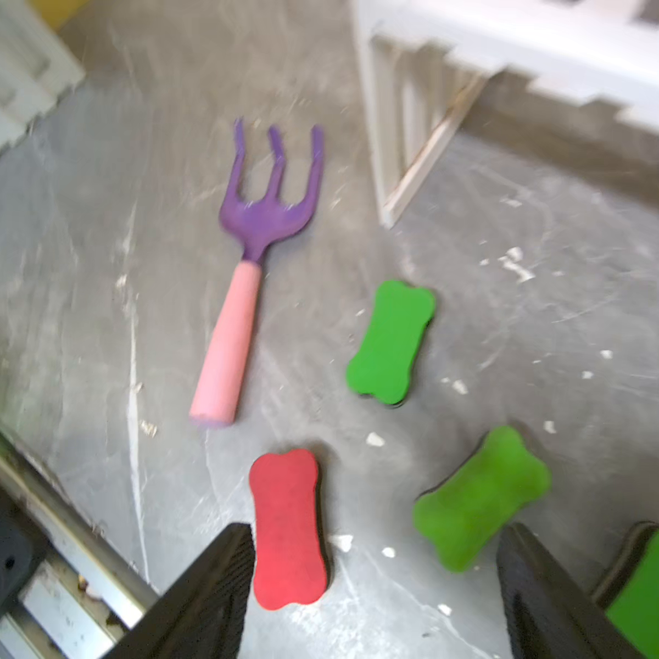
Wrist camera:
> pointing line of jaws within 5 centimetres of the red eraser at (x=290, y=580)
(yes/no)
no
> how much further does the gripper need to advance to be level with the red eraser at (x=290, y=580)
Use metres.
~0.055 metres
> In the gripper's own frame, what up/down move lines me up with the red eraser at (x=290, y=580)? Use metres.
0.104 metres down
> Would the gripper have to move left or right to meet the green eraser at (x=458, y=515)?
right
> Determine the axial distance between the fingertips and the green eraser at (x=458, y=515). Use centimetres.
~6.8 centimetres
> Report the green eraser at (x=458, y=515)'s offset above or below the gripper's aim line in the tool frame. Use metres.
0.074 metres down
